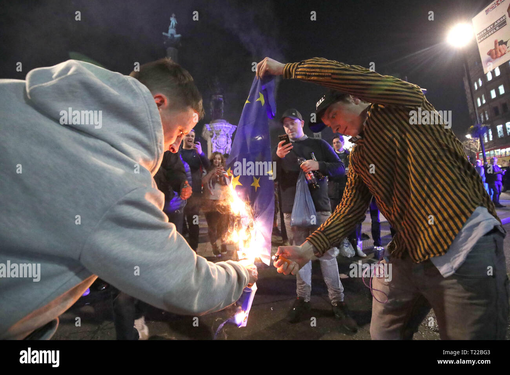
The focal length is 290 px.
> The black baseball cap at (323, 108): less than 80 centimetres from camera?
No
> Depth of the spot at pixel (456, 289) from the viewer? Reply in plain English.
From where the picture was taken, the spot at pixel (456, 289) is about 117 centimetres away.
> I want to know how far the plastic carrier bag at (303, 205) is from the camera. Reply in plain English.
By my estimate, the plastic carrier bag at (303, 205) is 234 centimetres from the camera.
> What is the distance between the beer bottle at (309, 175) and the black baseball cap at (323, 108), measured point to point? Reply in plain English.
The direct distance between the beer bottle at (309, 175) and the black baseball cap at (323, 108) works out to 94 centimetres.
> Compared with the spot at pixel (23, 200), is the man holding smartphone at (320, 205) closer to the camera?
No
